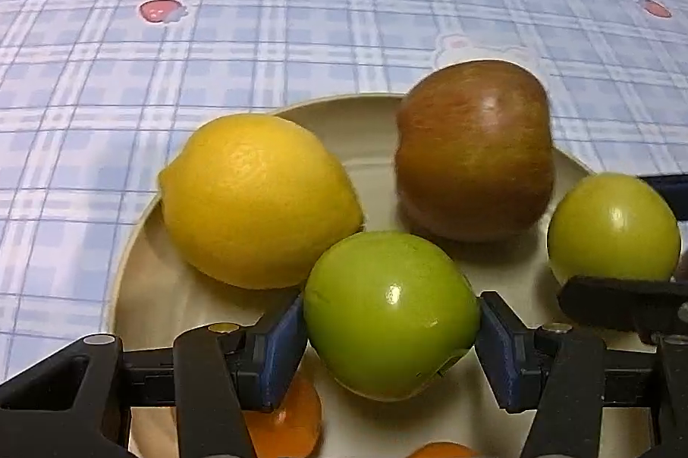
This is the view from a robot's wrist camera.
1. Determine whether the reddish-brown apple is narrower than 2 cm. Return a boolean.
False
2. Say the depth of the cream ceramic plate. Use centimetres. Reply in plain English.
The cream ceramic plate has a depth from the camera of 17 cm.
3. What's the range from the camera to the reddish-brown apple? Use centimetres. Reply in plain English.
The reddish-brown apple lies at roughly 18 cm from the camera.
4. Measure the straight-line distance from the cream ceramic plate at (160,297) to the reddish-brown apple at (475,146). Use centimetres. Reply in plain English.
The estimated distance from the reddish-brown apple at (475,146) to the cream ceramic plate at (160,297) is 11 cm.
